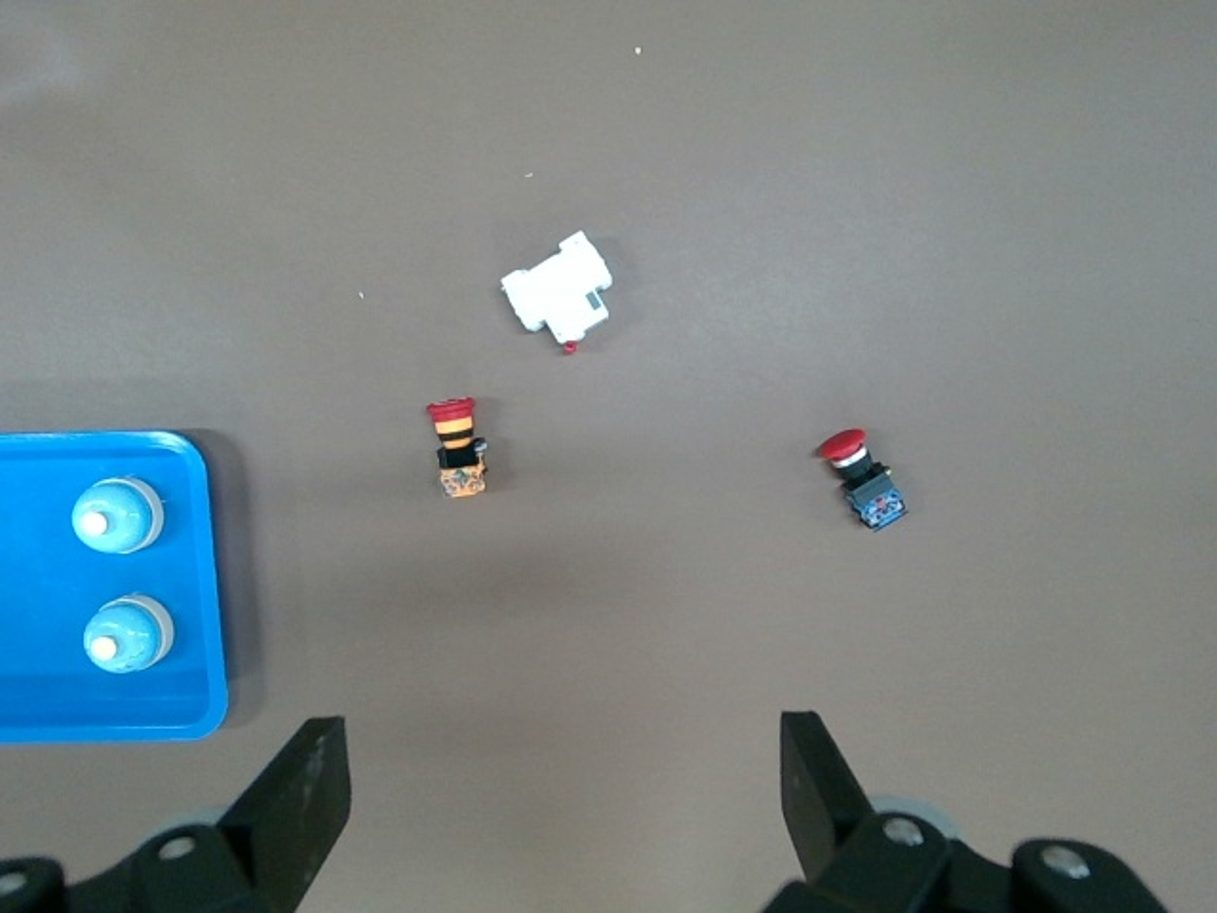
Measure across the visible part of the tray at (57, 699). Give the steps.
Physical span: about 26.5 cm
Opposite edges: (114, 432), (114, 740)
Apparent span = 740 - 432 = 308 px
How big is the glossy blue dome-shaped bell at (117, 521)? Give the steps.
Physical span: about 6.0 cm
Opposite edges: (117, 478), (117, 552)
Apparent span = 552 - 478 = 74 px
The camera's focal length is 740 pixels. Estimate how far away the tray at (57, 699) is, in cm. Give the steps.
Depth = focal length * physical span / apparent span = 740 * 26.5 / 308 = 63.7 cm
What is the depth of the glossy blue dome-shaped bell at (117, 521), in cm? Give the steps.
Depth = focal length * physical span / apparent span = 740 * 6.0 / 74 = 60.0 cm
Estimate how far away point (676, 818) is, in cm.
65.2
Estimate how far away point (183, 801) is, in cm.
66.1
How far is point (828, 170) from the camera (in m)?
0.581
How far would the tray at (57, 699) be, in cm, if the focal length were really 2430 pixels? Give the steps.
Depth = focal length * physical span / apparent span = 2430 * 26.5 / 308 = 209.1 cm
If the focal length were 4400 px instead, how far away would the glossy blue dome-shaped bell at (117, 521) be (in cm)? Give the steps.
Depth = focal length * physical span / apparent span = 4400 * 6.0 / 74 = 356.8 cm
